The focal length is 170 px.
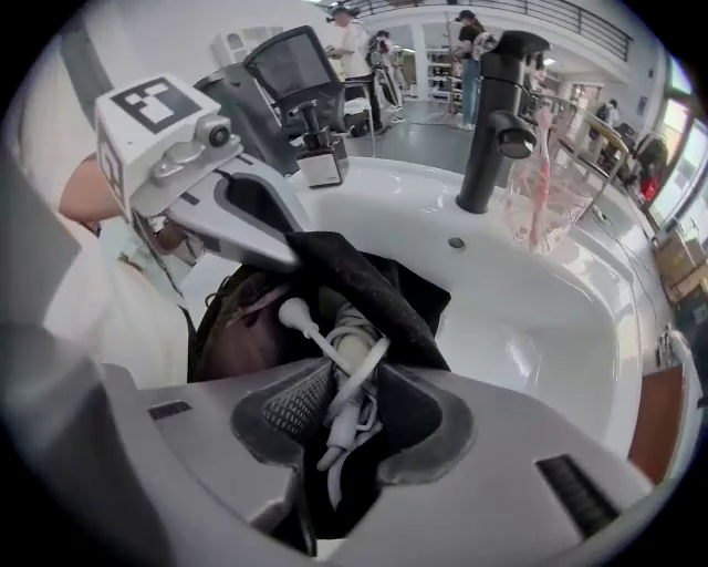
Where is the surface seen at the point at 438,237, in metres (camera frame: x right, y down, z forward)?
(0.109, -0.053, 0.207)

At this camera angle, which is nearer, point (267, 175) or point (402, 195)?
point (267, 175)

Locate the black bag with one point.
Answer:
[371, 278]

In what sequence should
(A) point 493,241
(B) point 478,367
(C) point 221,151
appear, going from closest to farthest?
1. (C) point 221,151
2. (A) point 493,241
3. (B) point 478,367

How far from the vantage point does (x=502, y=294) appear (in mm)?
190

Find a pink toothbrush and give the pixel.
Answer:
(541, 167)

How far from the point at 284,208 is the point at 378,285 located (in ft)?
0.316

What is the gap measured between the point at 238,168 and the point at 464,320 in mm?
330

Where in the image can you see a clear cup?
[548, 216]

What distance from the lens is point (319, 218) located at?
0.297 metres

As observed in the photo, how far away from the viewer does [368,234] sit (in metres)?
0.274

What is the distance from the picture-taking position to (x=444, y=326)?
237mm

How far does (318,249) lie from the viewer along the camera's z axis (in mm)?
105

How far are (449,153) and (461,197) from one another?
5.662 feet

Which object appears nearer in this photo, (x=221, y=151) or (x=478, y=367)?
(x=221, y=151)

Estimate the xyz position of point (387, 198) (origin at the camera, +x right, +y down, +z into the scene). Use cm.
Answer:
(4.6, -11.5, 22.9)

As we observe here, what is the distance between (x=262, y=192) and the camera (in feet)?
0.394

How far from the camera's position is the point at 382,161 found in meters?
0.274

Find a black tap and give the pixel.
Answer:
[492,112]

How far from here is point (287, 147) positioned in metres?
1.072

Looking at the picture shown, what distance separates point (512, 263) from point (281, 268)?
0.248 m
